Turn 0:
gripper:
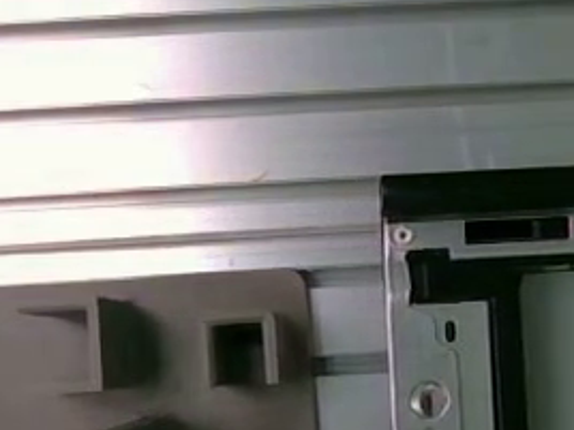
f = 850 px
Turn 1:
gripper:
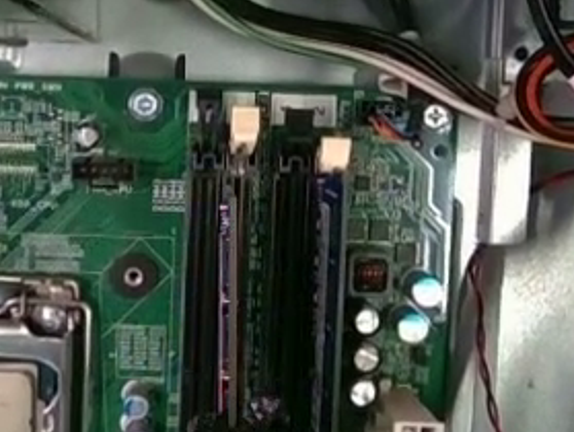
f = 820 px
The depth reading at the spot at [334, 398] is 20.3cm.
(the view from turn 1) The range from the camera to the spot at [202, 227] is 20.4cm.
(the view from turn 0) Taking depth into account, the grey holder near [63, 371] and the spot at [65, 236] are 6.1cm apart.
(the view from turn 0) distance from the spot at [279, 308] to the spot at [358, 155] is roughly 7.9cm
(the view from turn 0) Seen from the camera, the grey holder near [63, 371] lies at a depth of 38.5cm.
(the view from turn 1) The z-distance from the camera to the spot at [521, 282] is 23.8cm.
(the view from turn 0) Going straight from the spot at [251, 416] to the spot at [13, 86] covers 18.5cm.
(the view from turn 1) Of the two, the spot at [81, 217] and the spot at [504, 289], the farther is the spot at [504, 289].
